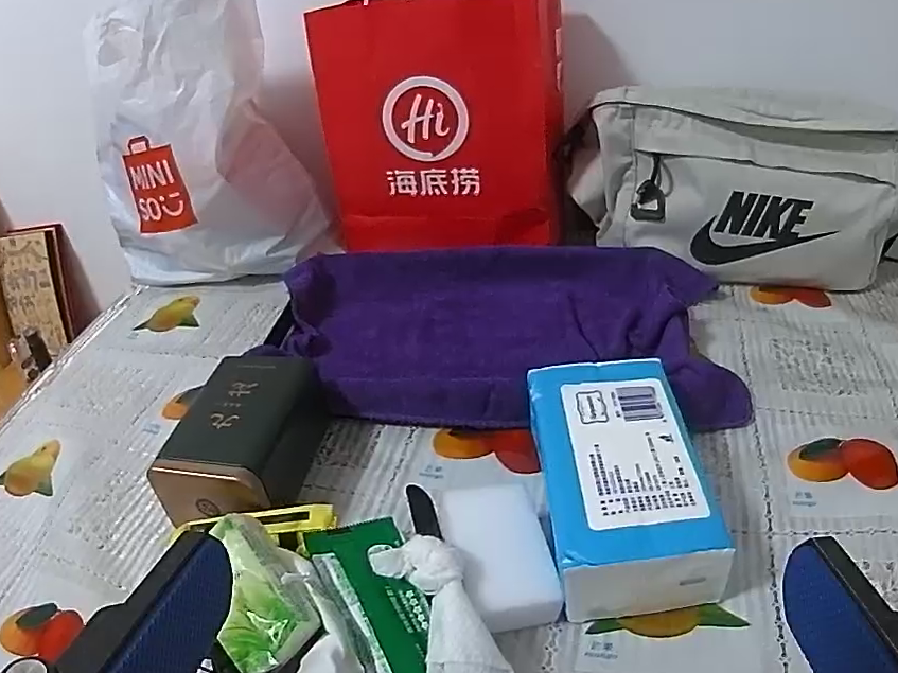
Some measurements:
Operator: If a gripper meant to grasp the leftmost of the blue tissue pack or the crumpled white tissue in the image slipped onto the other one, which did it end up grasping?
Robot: The blue tissue pack
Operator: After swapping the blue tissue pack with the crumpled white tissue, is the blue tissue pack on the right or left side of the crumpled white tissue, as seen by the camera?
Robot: Left
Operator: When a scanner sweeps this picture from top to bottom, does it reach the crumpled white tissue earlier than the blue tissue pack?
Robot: No
